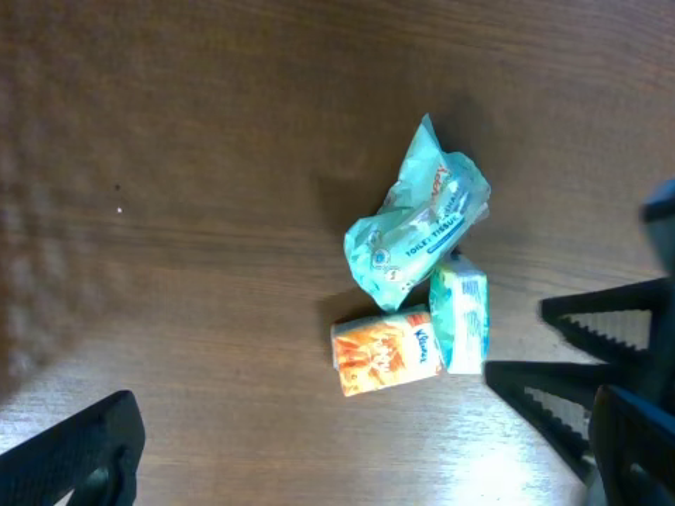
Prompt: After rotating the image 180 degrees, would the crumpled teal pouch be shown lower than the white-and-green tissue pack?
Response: yes

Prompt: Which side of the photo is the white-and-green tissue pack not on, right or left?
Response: left

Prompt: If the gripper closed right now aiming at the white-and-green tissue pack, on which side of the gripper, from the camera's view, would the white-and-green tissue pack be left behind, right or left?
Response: right

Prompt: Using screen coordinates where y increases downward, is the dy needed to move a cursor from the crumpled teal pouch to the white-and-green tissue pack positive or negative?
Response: positive

